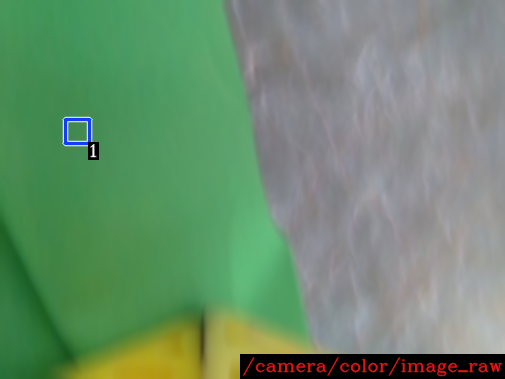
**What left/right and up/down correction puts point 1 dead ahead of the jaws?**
left: 2.1 cm, then up: 4.8 cm

